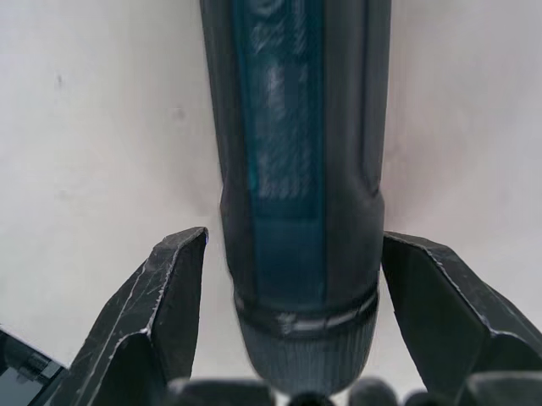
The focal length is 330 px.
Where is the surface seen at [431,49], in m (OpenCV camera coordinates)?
(0.037, -0.034, 0.076)

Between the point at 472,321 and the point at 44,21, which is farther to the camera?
the point at 44,21

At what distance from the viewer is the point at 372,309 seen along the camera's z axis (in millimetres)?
79

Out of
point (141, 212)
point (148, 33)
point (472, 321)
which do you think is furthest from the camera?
point (141, 212)

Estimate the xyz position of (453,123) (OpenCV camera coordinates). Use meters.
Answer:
(0.046, -0.019, 0.083)

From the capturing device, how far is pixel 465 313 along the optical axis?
0.063 meters

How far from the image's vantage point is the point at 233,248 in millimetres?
76

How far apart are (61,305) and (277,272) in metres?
0.098

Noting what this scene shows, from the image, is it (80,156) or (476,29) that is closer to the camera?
(476,29)

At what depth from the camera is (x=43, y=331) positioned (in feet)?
0.428

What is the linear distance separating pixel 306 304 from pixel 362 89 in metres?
0.047

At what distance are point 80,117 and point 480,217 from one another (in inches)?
4.51

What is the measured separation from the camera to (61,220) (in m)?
0.109

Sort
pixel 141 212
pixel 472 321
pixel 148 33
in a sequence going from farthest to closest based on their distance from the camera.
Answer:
pixel 141 212
pixel 148 33
pixel 472 321

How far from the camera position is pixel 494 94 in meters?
0.079

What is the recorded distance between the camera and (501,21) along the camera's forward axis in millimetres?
73

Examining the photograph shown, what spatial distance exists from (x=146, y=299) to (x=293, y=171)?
0.038 metres

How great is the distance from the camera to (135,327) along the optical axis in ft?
0.195

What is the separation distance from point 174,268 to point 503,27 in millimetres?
91

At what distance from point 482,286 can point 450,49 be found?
53 mm

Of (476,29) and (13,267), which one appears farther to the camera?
(13,267)

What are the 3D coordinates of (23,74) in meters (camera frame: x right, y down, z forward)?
(-0.068, -0.034, 0.092)

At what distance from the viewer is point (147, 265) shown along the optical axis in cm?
7.4
